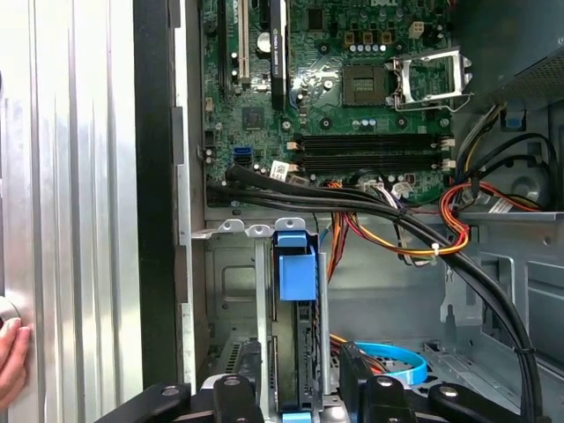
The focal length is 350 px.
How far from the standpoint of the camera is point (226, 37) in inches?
13.20

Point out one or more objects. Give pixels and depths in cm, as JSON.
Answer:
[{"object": "disk", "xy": [285, 352], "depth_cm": 20.6}]

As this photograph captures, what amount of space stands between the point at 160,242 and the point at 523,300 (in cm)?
24.9

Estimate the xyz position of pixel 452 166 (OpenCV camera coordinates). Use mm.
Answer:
(160, -46, 325)

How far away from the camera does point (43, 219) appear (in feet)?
1.164

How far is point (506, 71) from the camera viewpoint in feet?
0.892

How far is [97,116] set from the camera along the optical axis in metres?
0.356

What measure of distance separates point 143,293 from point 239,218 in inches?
6.70

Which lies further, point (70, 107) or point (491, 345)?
point (70, 107)

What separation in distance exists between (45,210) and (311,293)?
1.006 feet

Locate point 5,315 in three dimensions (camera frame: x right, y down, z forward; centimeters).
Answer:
(-27.6, 10.0, 34.4)

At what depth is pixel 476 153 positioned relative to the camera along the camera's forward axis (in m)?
0.348

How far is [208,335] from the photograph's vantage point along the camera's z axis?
33.3 cm

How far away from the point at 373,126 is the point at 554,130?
0.186 meters

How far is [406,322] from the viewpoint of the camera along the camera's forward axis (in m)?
0.359

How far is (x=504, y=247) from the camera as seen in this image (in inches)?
10.58

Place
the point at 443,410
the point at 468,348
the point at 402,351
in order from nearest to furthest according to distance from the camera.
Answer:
the point at 443,410 < the point at 402,351 < the point at 468,348

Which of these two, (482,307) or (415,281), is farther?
(415,281)
